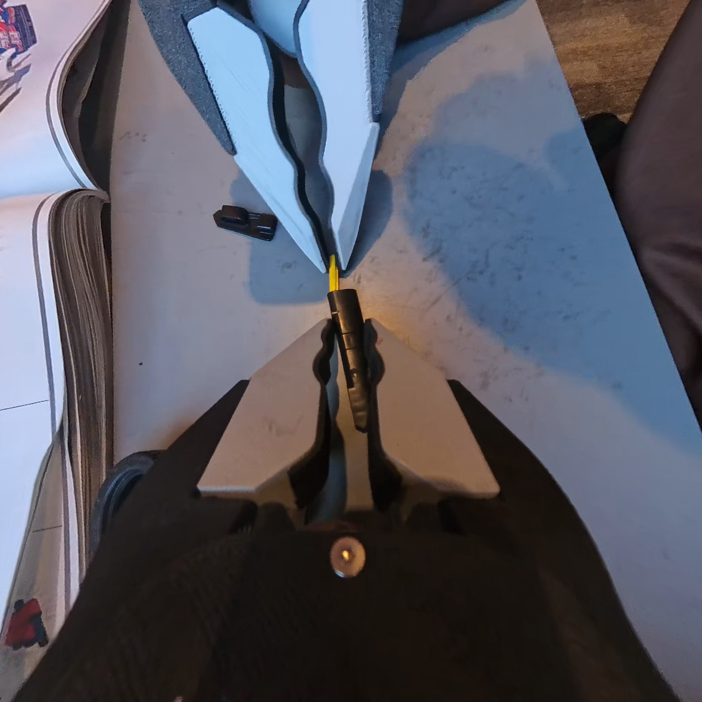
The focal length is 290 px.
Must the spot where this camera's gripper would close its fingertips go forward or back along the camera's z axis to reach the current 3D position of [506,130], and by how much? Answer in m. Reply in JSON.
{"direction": "forward", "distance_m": 0.028}

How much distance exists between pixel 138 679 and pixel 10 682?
14.7 centimetres

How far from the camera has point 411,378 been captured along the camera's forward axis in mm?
95

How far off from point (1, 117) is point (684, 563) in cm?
39.2

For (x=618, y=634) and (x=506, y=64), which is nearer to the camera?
(x=618, y=634)

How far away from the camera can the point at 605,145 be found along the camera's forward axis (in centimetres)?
24.0

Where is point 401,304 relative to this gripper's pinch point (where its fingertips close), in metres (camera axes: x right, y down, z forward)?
(0.027, -0.010, 0.004)

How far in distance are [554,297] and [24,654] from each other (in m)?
0.27

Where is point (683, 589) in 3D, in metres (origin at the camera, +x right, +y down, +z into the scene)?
(0.139, 0.100, 0.123)

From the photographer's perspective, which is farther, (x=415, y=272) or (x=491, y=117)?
(x=491, y=117)

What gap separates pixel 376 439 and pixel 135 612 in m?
0.05

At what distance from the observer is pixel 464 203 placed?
6.67 inches

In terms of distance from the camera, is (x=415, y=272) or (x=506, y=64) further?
(x=506, y=64)

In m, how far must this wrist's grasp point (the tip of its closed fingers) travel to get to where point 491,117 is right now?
0.16

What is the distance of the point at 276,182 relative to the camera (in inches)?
5.13

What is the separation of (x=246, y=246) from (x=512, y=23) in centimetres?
23.6

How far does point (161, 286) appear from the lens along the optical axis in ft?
0.54

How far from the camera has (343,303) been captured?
150 millimetres

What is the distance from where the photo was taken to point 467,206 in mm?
169

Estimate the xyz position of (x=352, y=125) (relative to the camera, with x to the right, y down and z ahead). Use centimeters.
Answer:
(0.1, -9.0, 11.8)

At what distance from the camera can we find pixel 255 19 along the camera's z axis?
11.9cm

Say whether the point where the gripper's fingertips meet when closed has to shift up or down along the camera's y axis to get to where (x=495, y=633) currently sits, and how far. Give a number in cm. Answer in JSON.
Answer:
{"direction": "down", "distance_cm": 5.5}

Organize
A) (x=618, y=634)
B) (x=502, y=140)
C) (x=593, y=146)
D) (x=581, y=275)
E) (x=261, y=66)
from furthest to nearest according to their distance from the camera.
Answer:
(x=593, y=146), (x=502, y=140), (x=581, y=275), (x=261, y=66), (x=618, y=634)

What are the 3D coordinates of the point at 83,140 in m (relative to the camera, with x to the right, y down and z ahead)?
(-0.171, -0.135, 0.189)

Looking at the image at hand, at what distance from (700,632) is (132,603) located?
0.671ft

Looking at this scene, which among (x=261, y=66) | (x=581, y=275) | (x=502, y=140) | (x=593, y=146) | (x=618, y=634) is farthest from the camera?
(x=593, y=146)

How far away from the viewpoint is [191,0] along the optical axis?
0.334 ft
